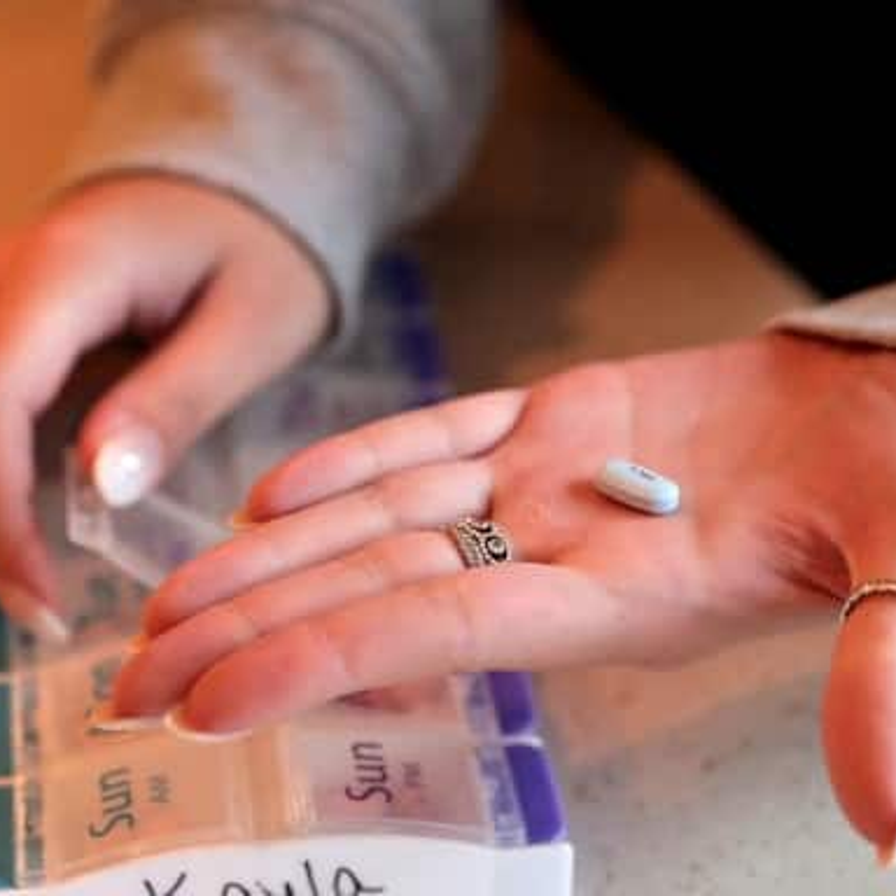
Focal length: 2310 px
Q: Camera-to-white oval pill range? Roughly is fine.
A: 434 mm
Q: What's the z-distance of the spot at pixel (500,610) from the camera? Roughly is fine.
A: 408 mm
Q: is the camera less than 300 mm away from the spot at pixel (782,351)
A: no
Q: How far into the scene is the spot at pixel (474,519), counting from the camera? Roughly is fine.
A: 438 mm
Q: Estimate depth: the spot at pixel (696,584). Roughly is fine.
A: 426 mm
